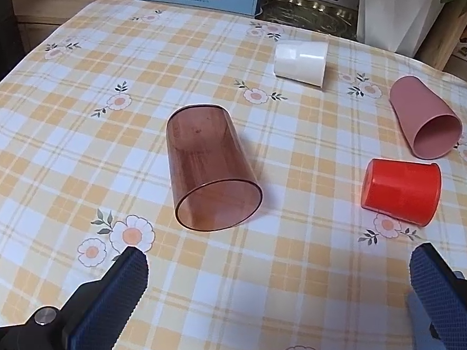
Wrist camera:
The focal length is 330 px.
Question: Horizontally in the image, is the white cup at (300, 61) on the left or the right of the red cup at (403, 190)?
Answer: left

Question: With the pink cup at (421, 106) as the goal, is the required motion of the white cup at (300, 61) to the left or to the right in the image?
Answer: right

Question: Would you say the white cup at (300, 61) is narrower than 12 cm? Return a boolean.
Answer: true

